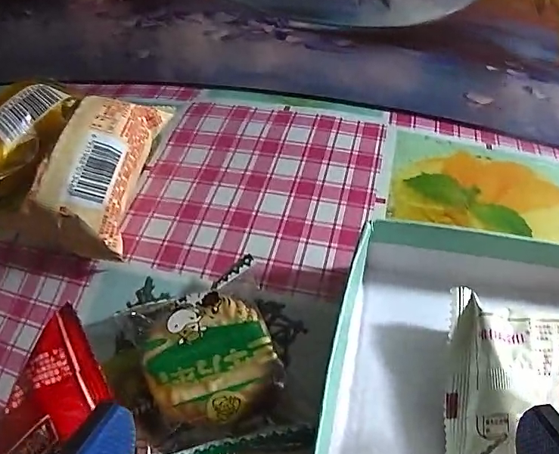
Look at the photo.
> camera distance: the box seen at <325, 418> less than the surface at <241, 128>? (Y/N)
Y.
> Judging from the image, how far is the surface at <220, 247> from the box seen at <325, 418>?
Approx. 10.5 cm.
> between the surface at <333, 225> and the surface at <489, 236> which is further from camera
The surface at <333, 225>.
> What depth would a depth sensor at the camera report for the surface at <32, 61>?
Approx. 32.6 cm.
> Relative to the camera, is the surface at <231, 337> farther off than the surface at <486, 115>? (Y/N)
N.
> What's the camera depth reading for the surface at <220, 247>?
Approx. 21.8 cm.
